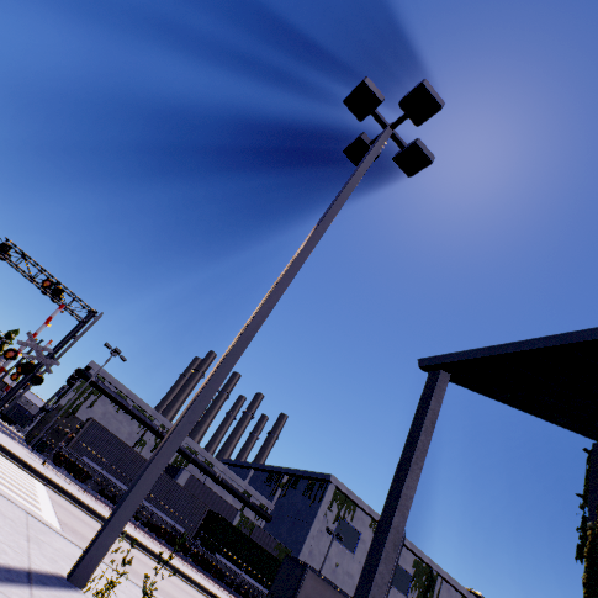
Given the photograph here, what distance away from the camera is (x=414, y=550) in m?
53.0

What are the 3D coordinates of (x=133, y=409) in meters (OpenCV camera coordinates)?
(-20.13, 13.39, 45.91)

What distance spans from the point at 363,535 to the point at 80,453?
37.0 meters

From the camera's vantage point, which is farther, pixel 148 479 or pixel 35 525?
pixel 35 525

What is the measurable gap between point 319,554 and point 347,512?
5.88 m

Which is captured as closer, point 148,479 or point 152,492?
point 148,479

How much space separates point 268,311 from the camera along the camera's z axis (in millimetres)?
5901

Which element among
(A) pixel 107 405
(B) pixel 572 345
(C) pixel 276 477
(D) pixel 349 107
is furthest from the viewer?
(C) pixel 276 477

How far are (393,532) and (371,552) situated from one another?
0.42 metres

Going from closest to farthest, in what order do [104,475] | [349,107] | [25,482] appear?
[349,107] → [25,482] → [104,475]

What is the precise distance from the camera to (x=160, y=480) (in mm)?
31015

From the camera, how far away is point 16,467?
13357 mm

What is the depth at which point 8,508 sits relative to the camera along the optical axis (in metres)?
4.79

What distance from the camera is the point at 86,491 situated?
23500 mm

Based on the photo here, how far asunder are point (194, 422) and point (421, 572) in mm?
62102

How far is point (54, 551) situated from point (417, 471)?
5.08 meters

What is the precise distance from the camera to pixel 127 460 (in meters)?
30.0

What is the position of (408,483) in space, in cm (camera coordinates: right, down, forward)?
(161, 280, 621)

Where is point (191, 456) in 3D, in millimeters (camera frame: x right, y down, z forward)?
(-13687, 19760, 48481)

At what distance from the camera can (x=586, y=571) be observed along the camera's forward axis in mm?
8924

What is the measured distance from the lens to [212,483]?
5046 cm

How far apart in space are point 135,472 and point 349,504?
3007 centimetres

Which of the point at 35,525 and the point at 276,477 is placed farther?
the point at 276,477
